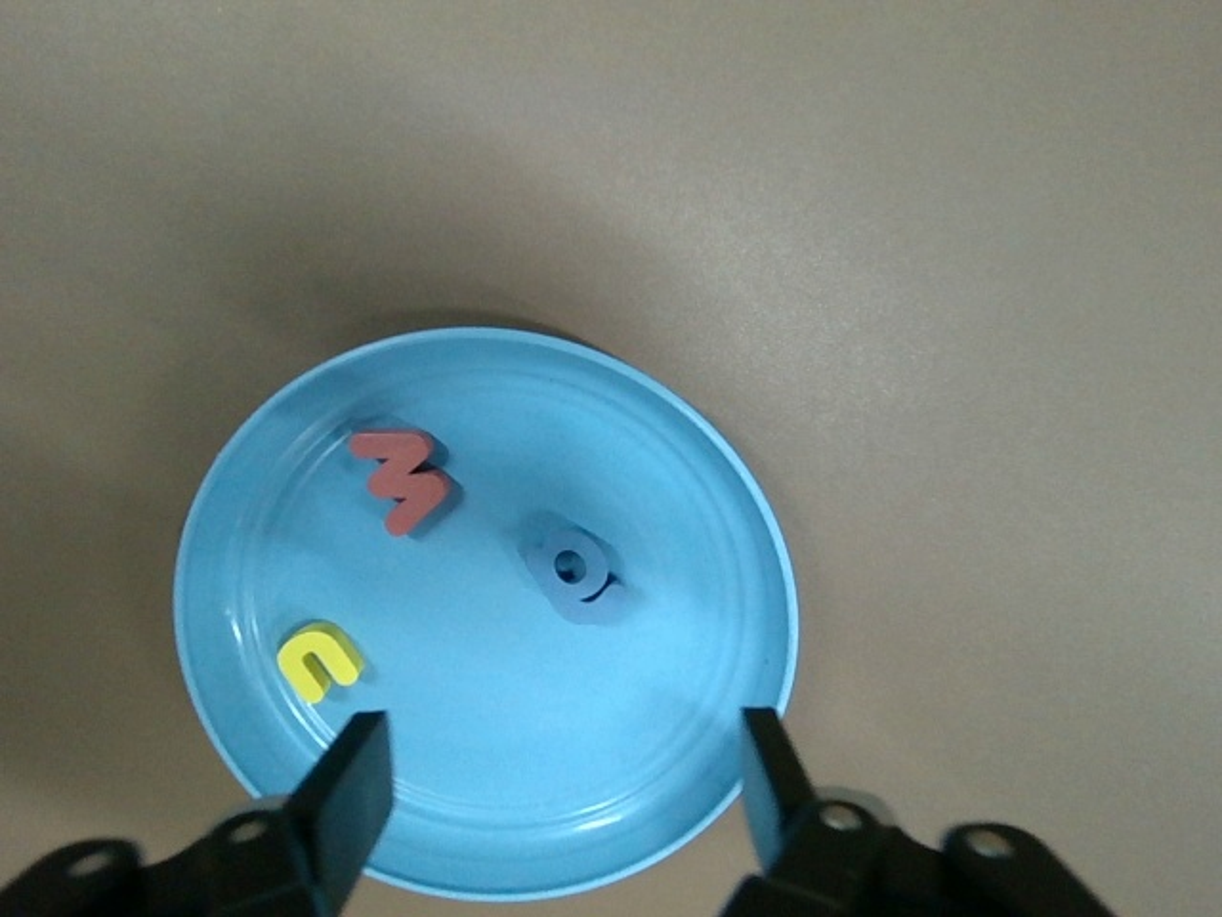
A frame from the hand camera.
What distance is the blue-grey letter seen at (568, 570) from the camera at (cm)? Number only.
24.6
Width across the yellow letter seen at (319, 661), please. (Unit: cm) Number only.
2.5
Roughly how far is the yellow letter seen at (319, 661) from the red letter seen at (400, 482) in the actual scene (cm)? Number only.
7.3
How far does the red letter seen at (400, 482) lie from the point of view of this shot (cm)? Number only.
23.5
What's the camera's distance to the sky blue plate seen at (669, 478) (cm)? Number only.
23.6
